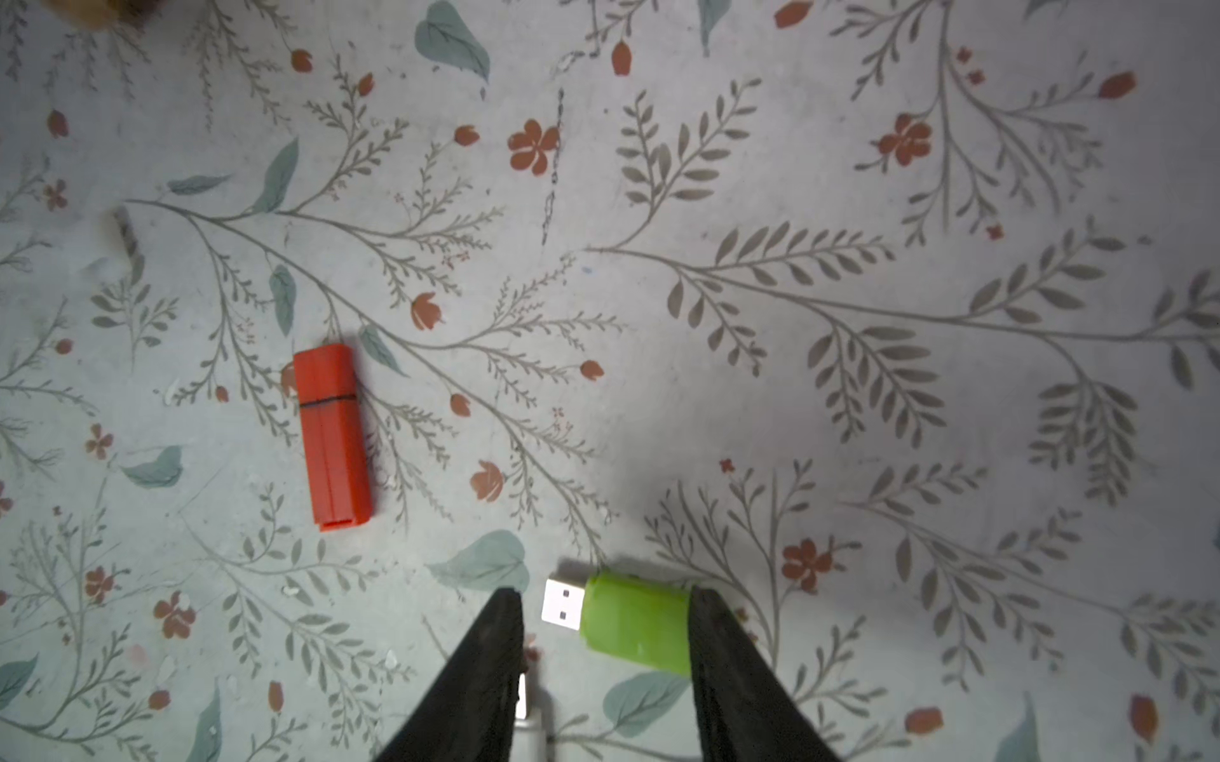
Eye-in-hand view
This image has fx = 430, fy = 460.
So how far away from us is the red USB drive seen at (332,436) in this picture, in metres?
0.138 meters.
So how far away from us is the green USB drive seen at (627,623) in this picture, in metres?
0.121 meters.
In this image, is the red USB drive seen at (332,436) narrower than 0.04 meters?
Yes.
